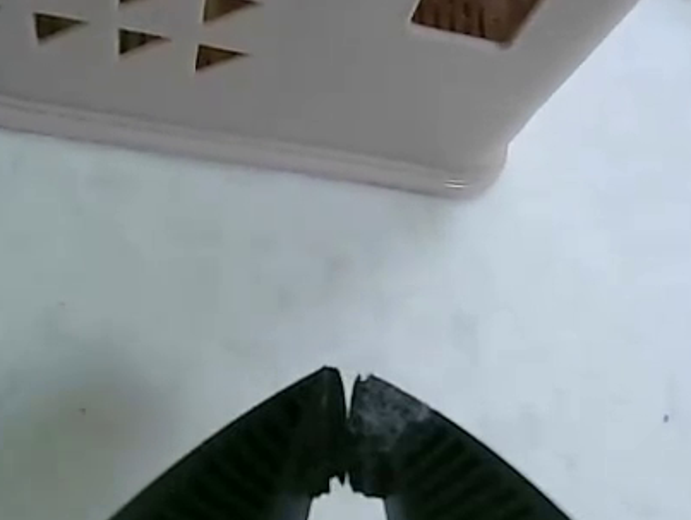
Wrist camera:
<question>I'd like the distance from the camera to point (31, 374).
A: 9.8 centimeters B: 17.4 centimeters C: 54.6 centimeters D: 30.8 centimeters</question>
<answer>B: 17.4 centimeters</answer>
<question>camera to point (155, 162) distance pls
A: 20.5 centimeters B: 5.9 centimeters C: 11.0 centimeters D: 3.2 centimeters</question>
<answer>A: 20.5 centimeters</answer>
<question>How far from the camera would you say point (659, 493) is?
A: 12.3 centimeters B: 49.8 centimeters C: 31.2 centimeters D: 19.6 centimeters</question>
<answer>D: 19.6 centimeters</answer>
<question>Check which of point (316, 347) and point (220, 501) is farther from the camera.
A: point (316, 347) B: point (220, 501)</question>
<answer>A: point (316, 347)</answer>
